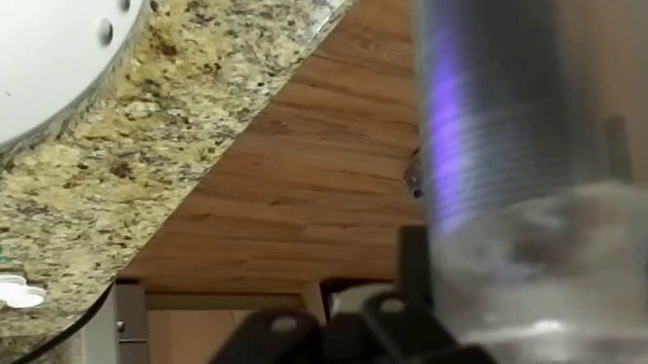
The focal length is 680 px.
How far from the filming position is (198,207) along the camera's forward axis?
2.568m

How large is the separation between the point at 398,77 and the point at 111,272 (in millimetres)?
1522

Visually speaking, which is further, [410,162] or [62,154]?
[410,162]

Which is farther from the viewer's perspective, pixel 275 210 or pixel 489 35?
pixel 275 210

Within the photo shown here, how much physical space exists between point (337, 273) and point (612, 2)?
3278 mm

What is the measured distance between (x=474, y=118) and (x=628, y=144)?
3.0cm

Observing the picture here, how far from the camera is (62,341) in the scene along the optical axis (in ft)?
2.426

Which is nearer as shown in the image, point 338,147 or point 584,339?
point 584,339

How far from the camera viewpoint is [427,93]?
0.486 ft

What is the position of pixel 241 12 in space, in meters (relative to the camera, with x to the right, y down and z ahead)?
(-0.042, -0.090, 0.374)

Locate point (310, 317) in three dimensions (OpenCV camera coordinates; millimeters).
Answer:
(-2, 23, 120)

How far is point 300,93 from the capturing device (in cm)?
205.1

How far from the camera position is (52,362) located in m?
0.753

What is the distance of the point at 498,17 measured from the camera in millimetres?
135

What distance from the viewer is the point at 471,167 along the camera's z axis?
132 mm

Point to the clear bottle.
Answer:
[538, 131]

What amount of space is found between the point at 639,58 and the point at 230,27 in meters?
0.282

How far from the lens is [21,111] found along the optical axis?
432 millimetres
